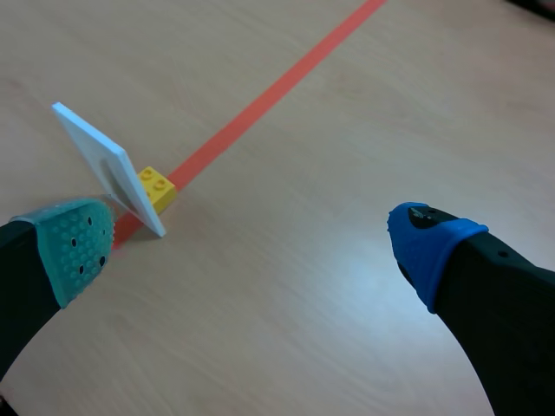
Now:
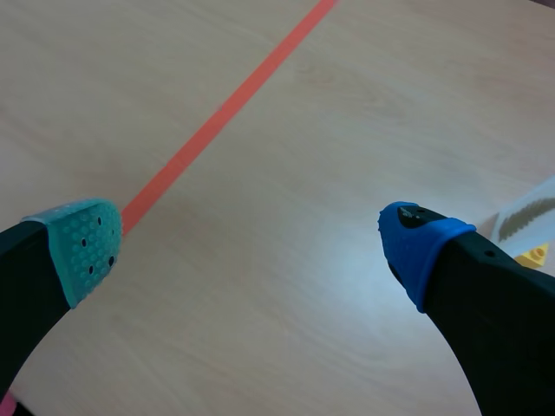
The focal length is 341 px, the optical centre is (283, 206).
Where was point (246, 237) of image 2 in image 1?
[263, 245]
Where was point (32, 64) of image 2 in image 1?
[57, 46]
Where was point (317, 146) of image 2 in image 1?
[344, 158]
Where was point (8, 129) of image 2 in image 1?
[25, 109]
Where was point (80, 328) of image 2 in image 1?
[78, 326]
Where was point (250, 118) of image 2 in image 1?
[276, 121]
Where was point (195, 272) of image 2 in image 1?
[206, 278]
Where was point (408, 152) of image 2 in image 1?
[437, 172]
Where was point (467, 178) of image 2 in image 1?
[499, 205]
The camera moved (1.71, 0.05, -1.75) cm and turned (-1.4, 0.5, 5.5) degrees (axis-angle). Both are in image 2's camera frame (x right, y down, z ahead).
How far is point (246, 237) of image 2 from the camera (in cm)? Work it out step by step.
In image 1: (263, 245)
Lens distortion: small
Corrected for the turn = (263, 245) rotated by (1.4, -0.5, -5.5) degrees = (263, 238)
Parallax in x = 263 - 246 = 17 px
Pixels from centre = 263 - 283 = -20 px
Depth = (focal length · move right - pixels from centre · move ahead) / parallax = (341 · 1.71 - (-20) · (-1.75)) / 17 = (583.11 - 35) / 17 = 548.11 / 17 = 32.2 cm
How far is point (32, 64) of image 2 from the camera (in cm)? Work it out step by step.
In image 1: (57, 46)
Lens distortion: small
Corrected for the turn = (57, 46) rotated by (1.4, -0.5, -5.5) degrees = (35, 58)
Parallax in y = 58 - 64 = -6 px, too small to triangulate
Estimated depth ≈ 39.6 cm
